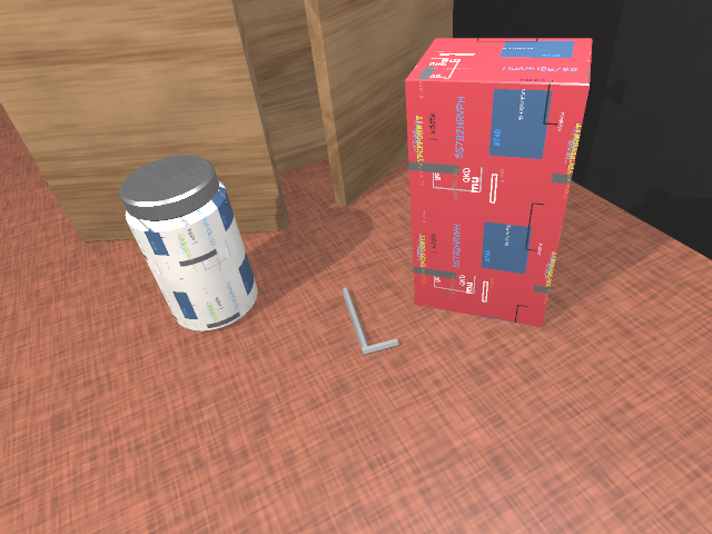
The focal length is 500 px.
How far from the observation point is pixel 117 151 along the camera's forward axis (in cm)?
44.2

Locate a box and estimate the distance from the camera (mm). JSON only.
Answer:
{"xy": [492, 170], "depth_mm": 299}

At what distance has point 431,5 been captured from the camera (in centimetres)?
51.0

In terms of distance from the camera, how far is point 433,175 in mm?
315

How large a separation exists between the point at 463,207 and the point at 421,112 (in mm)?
68

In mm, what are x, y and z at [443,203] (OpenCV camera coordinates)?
(57, -42, 326)

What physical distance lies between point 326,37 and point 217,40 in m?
0.087

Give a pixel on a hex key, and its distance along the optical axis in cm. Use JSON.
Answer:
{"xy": [361, 332], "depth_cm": 37.5}

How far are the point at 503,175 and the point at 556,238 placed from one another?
55mm

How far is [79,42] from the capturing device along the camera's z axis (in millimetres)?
382

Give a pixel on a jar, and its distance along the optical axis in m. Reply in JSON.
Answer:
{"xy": [190, 240], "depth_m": 0.339}

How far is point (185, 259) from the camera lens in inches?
13.65

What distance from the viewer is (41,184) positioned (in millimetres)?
627

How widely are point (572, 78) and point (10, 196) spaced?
63.8 cm

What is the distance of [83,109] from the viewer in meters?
0.417

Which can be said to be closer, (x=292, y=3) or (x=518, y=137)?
(x=518, y=137)

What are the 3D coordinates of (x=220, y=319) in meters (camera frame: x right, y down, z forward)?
(-0.105, 0.041, 0.389)

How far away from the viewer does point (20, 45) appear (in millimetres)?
385

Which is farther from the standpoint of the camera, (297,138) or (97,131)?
(297,138)
